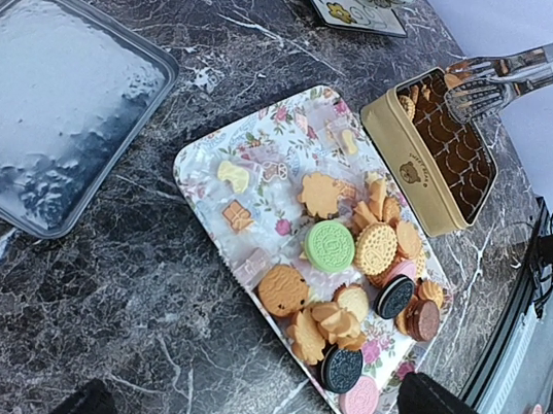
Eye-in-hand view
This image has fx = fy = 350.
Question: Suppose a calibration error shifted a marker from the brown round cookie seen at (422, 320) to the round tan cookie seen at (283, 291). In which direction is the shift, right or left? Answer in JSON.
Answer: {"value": "left"}

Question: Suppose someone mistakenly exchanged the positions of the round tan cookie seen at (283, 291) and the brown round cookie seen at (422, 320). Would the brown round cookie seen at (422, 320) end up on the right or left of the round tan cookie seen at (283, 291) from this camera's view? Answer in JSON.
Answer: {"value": "left"}

